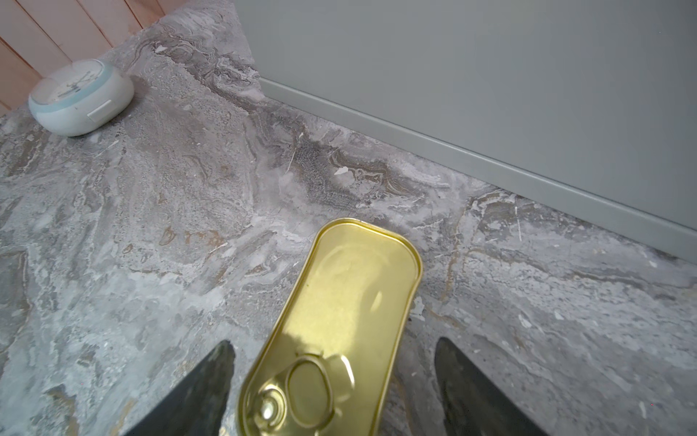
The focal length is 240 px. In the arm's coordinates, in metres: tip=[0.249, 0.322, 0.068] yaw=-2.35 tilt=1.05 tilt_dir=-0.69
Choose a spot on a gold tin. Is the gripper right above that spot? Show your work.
Gold tin: at (347, 302)
Where the gripper would land: (331, 353)
Error right in the image ≈ 0.007 m
Error up in the image ≈ 0.018 m
Image right, in the arm's axes = (cos(yaw), sin(yaw)) = (cos(-2.35), sin(-2.35)) = (-0.703, -0.711)
Image up, in the arm's axes = (-sin(yaw), cos(yaw)) = (0.711, -0.703)
Move = error right × image right + error up × image up = 0.007 × (-0.703, -0.711) + 0.018 × (0.711, -0.703) = (0.008, -0.018) m
Target = tip + move = (0.249, 0.322) + (0.008, -0.018) = (0.257, 0.304) m
Distance to move = √(0.008² + (-0.018)²) = 0.01970 m
Lined up (within 0.02 m)? 0.01970 < 0.02, so yes
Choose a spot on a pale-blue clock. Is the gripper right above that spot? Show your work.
Pale-blue clock: at (81, 98)
Where the gripper would land: (331, 353)
Error right in the image ≈ -0.284 m
Error up in the image ≈ 0.241 m
Image right, in the arm's axes = (cos(yaw), sin(yaw)) = (cos(-2.35), sin(-2.35)) = (-0.703, -0.711)
Image up, in the arm's axes = (-sin(yaw), cos(yaw)) = (0.711, -0.703)
Move = error right × image right + error up × image up = -0.284 × (-0.703, -0.711) + 0.241 × (0.711, -0.703) = (0.371, 0.033) m
Target = tip + move = (0.249, 0.322) + (0.371, 0.033) = (0.620, 0.355) m
Distance to move = √(0.371² + 0.033²) = 0.372 m
Lined up (within 0.02 m)? 0.372 ≥ 0.02, so no
